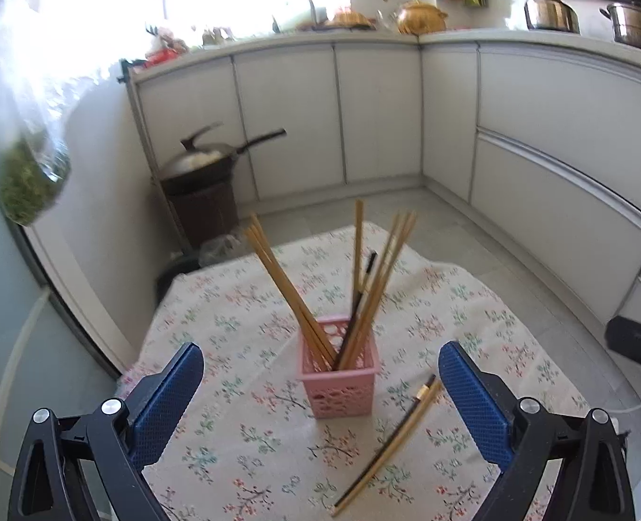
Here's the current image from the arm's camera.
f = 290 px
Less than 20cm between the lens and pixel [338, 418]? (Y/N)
N

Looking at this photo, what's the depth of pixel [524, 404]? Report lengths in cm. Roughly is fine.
~6cm

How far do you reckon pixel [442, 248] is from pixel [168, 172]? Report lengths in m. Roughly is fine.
~0.98m

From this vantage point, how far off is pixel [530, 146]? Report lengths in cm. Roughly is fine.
~66cm

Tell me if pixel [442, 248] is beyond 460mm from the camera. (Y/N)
Y

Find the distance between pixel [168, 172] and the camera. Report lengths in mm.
~824mm

